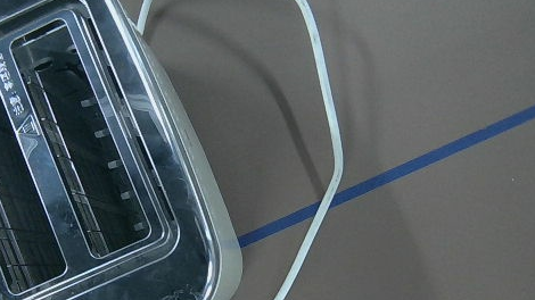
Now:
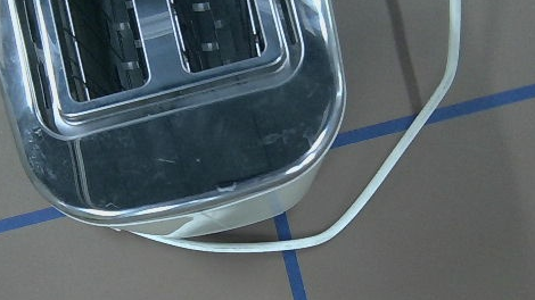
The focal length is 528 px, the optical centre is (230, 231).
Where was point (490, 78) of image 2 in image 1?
[378, 160]
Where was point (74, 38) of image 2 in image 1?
[9, 229]
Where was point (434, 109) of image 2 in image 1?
[332, 197]
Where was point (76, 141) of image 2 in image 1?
out of view
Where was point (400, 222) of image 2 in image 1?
[324, 295]
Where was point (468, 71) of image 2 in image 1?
[359, 156]
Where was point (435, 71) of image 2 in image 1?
[331, 161]
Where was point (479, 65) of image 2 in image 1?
[367, 150]
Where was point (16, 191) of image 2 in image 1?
out of view
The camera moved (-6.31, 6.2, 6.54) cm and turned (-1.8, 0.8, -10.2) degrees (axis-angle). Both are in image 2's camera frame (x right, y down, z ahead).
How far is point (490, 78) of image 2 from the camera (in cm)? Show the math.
Match in image 1: (378, 160)
Lens distortion: small
Without the rotation = (378, 160) rotated by (1.8, -0.8, 10.2) degrees = (382, 170)
Shift in x = 382 − 490 = -108 px
Pixels from centre = 382 − 230 = 152 px
Depth = (focal length × move right − pixels from centre × move ahead) / shift = (528 × (-6.31) − 152 × 6.54) / (-108) = (-3331.68 − 994.08) / (-108) = -4325.76 / (-108) = 40.1 cm
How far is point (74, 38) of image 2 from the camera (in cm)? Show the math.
Match in image 1: (9, 229)
Lens distortion: small
Without the rotation = (9, 229) rotated by (1.8, -0.8, 10.2) degrees = (5, 172)
Shift in y = 172 − 38 = 134 px
Pixels from centre = 172 − 231 = -59 px
Depth = (focal length × move down − pixels from centre × move ahead) / shift = (528 × 6.2 − (-59) × 6.54) / 134 = (3273.6 − (-385.86)) / 134 = 3659.46 / 134 = 27.3 cm
